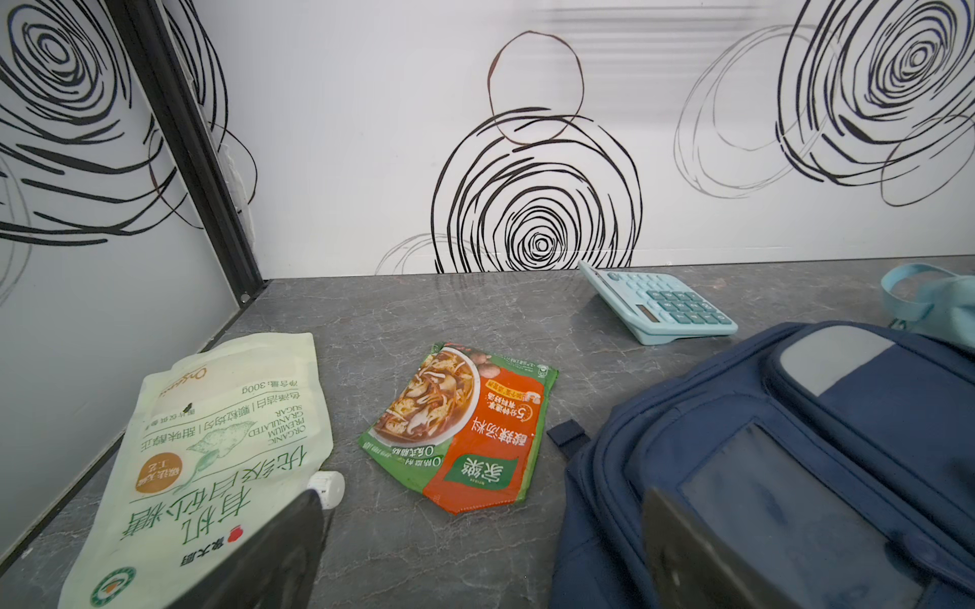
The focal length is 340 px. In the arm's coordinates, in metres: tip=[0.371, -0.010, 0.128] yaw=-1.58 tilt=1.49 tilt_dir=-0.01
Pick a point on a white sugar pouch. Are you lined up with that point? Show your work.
White sugar pouch: pixel (211, 463)
Where the gripper would land if lowered vertically: below the picture
Gap right in the picture ≈ -0.190 m
Gap up in the picture ≈ 0.100 m
Picture right, in the arm's axes = (cos(yaw), sin(yaw)) = (cos(-1.58), sin(-1.58)) = (-0.009, -1.000)
Picture up, in the arm's axes = (-sin(yaw), cos(yaw)) = (1.000, -0.009)
Move = gap right * picture right + gap up * picture up = -0.190 * (-0.009, -1.000) + 0.100 * (1.000, -0.009) = (0.102, 0.189) m
New position = tip + move = (0.371, -0.010) + (0.102, 0.189) = (0.473, 0.179) m
Length of the move = sqrt(0.102^2 + 0.189^2) = 0.215 m
Lined up (within 0.02 m)? 0.215 >= 0.02, so no
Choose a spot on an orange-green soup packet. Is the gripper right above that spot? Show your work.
Orange-green soup packet: pixel (463, 421)
Where the gripper would land if lowered vertically: below the picture
Gap right in the picture ≈ -0.013 m
Gap up in the picture ≈ 0.130 m
Picture right, in the arm's axes = (cos(yaw), sin(yaw)) = (cos(-1.58), sin(-1.58)) = (-0.009, -1.000)
Picture up, in the arm's axes = (-sin(yaw), cos(yaw)) = (1.000, -0.009)
Move = gap right * picture right + gap up * picture up = -0.013 * (-0.009, -1.000) + 0.130 * (1.000, -0.009) = (0.130, 0.012) m
New position = tip + move = (0.371, -0.010) + (0.130, 0.012) = (0.501, 0.002) m
Length of the move = sqrt(0.130^2 + 0.012^2) = 0.131 m
Lined up (within 0.02 m)? 0.131 >= 0.02, so no
